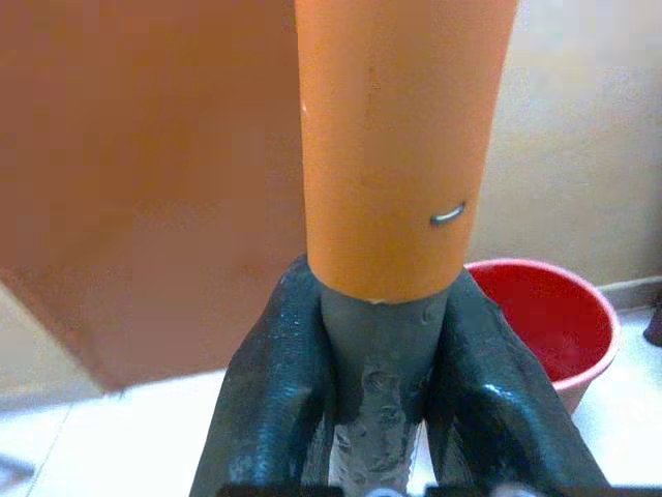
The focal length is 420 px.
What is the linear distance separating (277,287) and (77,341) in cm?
100.7

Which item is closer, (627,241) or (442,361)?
(442,361)

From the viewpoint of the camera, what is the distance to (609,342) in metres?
0.590

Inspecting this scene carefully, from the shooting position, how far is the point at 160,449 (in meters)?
0.885

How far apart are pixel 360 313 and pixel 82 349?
40.97 inches

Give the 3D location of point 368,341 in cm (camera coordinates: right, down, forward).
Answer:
(0.5, 1.4, 6.3)

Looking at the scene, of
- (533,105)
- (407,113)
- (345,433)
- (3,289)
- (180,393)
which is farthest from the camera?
(180,393)

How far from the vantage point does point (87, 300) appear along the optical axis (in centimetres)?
84.6

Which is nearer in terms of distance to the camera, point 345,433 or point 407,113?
point 407,113

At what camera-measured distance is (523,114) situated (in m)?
0.676

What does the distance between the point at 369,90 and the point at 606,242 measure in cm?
97.3

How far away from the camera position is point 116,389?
100.4 centimetres

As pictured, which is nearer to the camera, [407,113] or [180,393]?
[407,113]

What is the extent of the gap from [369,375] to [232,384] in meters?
0.022

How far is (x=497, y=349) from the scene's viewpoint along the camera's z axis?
6.2 centimetres

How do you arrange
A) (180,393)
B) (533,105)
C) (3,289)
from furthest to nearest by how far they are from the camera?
(180,393), (3,289), (533,105)

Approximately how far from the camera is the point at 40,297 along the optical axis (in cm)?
83.5

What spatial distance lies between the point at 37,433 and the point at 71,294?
40.0cm

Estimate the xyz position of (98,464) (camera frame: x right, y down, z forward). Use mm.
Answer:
(-503, 458, 889)

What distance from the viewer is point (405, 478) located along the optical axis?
9.2 cm

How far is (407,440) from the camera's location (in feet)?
0.265

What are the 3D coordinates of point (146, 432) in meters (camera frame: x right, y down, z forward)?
(-0.417, 0.404, 0.924)

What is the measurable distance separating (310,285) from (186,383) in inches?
40.97
